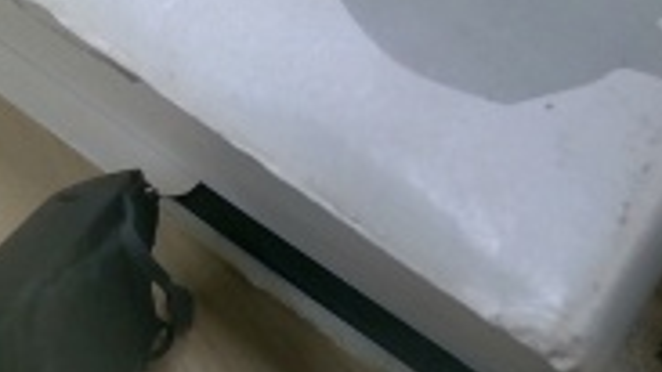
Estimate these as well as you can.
Input: From where this photo was taken, how far away is point (320, 193)?
A. 25 mm B. 73 mm C. 42 mm
Output: B
Input: Give the depth of point (269, 261) relative to the camera.
A. 149 mm B. 106 mm
Output: B
Input: What depth does the camera see point (56, 287) at?
A. 69 mm B. 129 mm
Output: A
Input: Point (244, 312) — depth?
A. 64 mm B. 38 mm C. 23 mm D. 108 mm
Output: D
Input: Is the gap between the camera and point (417, 12) smaller than 40 mm?
A. Yes B. No
Output: B
